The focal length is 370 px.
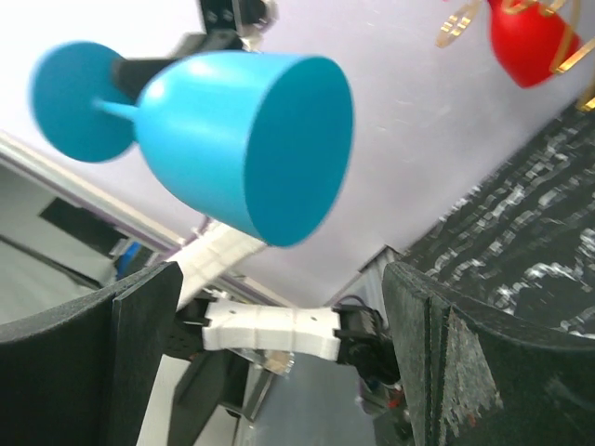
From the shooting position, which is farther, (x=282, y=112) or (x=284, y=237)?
(x=284, y=237)

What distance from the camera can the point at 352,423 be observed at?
617 mm

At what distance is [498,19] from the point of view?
468 mm

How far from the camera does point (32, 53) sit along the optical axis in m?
0.652

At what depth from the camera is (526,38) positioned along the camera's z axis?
461 mm

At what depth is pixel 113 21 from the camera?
61.9cm

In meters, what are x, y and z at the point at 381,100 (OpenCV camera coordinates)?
(0.152, -0.229, 0.665)

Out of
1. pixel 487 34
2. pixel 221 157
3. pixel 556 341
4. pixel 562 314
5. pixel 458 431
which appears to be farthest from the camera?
pixel 487 34

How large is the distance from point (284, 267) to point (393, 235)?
26.4 centimetres

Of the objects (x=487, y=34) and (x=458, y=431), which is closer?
(x=458, y=431)

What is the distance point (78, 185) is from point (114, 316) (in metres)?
0.795

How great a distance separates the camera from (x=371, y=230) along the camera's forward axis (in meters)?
0.813

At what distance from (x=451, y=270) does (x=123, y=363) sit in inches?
24.14

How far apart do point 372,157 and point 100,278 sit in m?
3.063

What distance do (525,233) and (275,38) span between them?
1.667 feet

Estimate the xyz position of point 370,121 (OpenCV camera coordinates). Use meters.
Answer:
(0.136, -0.198, 0.686)

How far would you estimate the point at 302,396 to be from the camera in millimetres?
789

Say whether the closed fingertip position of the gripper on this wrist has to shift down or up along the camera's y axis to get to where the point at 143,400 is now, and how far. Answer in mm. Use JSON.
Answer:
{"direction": "down", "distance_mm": 37}

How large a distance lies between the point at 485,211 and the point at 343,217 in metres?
0.282

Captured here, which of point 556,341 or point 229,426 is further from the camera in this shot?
point 229,426

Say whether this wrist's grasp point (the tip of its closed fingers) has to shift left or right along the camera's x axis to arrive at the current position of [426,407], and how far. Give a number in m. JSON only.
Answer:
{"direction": "right", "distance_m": 0.044}

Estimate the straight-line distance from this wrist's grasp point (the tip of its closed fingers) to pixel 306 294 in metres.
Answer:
0.785

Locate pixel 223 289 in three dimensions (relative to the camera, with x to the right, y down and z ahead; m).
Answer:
(-0.171, 0.144, 0.839)

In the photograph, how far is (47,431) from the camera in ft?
0.231

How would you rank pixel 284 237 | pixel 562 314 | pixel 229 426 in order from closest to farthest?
pixel 284 237 < pixel 562 314 < pixel 229 426

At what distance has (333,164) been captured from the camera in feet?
0.552

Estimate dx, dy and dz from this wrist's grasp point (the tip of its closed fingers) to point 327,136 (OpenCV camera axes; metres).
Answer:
(0.021, -0.056, 0.009)
